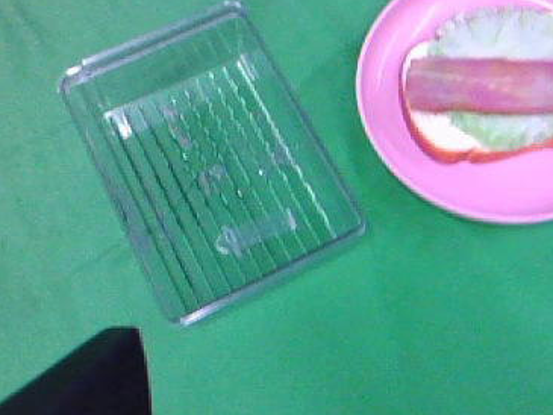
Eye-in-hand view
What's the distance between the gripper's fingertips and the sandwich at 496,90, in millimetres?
415

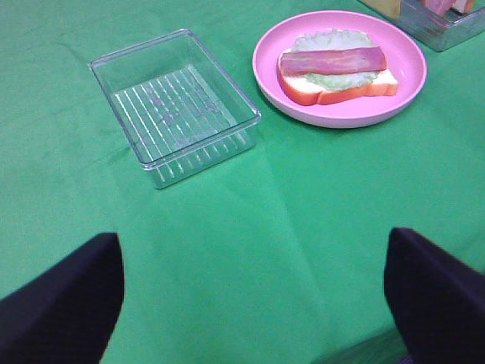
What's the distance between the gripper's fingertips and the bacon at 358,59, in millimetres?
437

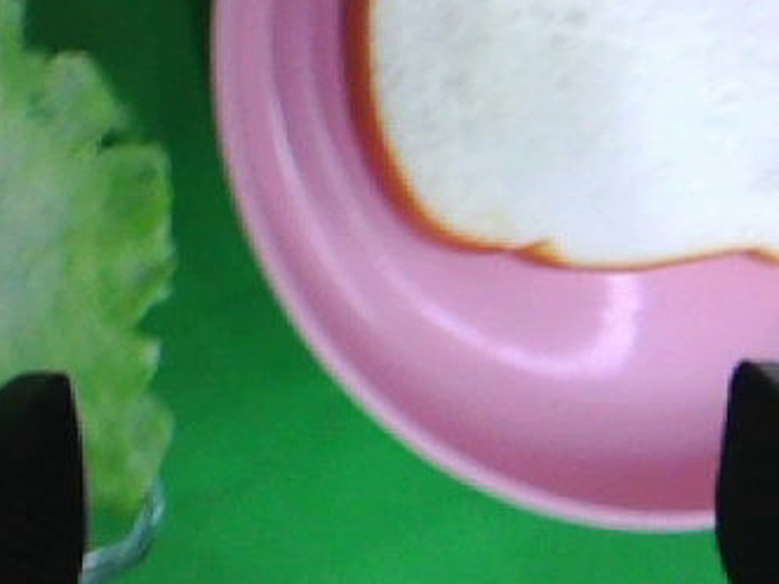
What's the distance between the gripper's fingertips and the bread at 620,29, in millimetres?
151

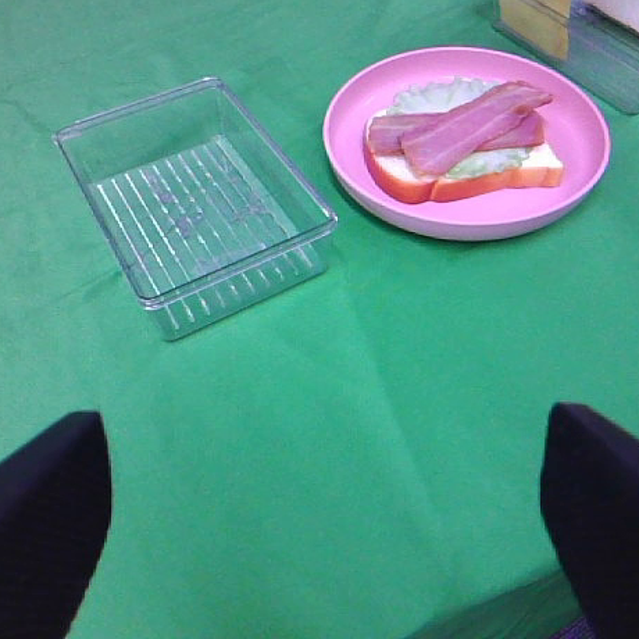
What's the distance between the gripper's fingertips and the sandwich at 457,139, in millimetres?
420

